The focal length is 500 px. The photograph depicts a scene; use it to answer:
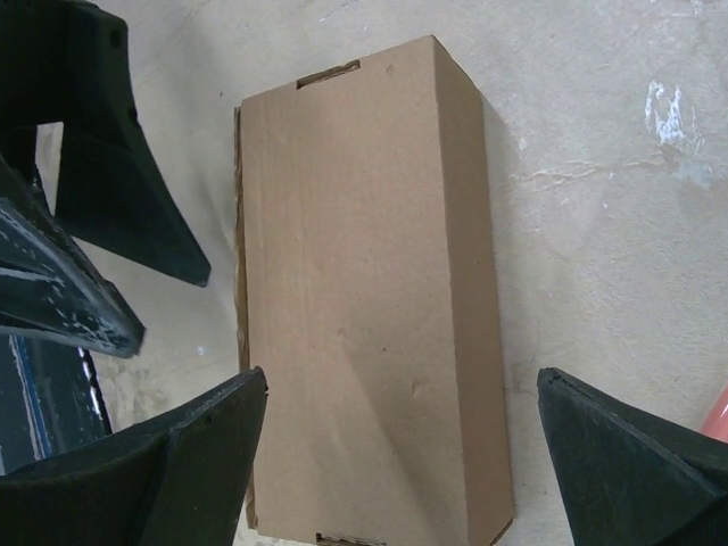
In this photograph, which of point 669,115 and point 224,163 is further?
point 224,163

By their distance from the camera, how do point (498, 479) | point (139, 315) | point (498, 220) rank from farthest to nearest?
1. point (139, 315)
2. point (498, 220)
3. point (498, 479)

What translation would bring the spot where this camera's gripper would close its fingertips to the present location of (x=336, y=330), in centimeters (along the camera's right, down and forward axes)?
(-2.1, -0.7, 3.6)

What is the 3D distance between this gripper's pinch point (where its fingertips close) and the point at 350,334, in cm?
3.7

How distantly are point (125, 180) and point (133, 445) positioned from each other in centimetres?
16.9

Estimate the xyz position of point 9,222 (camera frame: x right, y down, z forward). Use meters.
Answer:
(-0.108, -0.015, 0.160)

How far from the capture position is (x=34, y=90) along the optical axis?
20.5 cm

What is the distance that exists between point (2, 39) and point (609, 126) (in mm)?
223

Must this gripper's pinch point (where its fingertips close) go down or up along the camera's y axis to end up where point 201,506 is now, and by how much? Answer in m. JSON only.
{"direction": "down", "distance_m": 0.020}

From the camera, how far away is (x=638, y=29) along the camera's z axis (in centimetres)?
18.3

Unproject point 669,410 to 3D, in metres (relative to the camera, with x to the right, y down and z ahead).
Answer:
(0.110, 0.050, 0.167)

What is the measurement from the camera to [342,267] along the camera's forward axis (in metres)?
0.184

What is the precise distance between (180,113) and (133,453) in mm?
279

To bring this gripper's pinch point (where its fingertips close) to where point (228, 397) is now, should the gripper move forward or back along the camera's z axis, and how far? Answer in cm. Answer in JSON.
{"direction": "back", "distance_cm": 2.7}

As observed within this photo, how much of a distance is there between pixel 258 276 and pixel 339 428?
69mm

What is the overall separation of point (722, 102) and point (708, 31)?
0.093 ft

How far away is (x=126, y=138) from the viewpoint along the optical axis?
0.221m

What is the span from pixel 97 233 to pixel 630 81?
240mm

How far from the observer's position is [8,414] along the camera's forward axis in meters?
0.382

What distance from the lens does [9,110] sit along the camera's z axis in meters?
0.198

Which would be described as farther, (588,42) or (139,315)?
(139,315)

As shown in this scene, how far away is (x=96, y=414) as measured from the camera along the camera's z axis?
0.336m

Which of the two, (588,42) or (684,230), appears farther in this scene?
(588,42)

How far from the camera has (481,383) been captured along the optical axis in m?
0.177

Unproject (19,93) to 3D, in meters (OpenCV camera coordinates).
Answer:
(-0.130, -0.068, 0.200)

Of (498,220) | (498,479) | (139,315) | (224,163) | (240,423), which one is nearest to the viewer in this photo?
(240,423)

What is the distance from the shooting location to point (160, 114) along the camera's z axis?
1.083 feet
